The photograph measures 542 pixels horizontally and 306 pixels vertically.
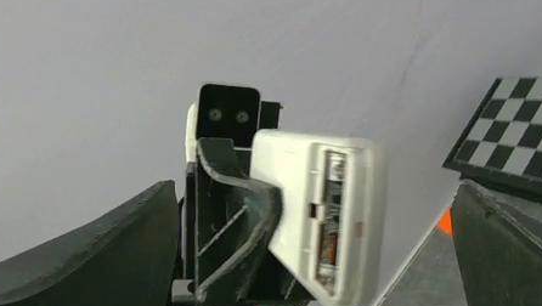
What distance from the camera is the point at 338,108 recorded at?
2.468 feet

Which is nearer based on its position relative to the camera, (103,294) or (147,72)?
(103,294)

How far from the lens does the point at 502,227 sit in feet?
0.341

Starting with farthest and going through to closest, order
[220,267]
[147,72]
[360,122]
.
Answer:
1. [360,122]
2. [147,72]
3. [220,267]

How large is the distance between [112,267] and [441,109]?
29.11 inches

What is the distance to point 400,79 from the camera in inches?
29.77

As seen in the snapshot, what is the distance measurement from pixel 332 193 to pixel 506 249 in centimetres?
7.2

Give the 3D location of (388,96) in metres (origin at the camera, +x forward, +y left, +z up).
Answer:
(0.759, -0.174, 0.084)

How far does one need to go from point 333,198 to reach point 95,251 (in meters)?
0.086

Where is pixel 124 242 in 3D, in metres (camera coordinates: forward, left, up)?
(0.109, 0.029, -0.018)

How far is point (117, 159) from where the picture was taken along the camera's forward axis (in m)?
0.719

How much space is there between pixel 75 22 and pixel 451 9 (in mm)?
515

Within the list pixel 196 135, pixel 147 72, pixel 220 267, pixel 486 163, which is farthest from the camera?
pixel 147 72

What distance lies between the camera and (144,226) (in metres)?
0.120

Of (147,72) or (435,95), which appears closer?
(147,72)

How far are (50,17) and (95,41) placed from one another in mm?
58

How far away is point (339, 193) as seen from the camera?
162 millimetres

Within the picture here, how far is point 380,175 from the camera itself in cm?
15.9

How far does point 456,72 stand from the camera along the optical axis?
0.767 m

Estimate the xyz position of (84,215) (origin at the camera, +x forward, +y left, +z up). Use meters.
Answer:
(0.728, 0.246, -0.082)

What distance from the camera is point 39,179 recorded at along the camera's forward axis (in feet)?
2.324

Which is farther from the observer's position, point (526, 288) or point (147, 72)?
point (147, 72)

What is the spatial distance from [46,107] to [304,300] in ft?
1.735
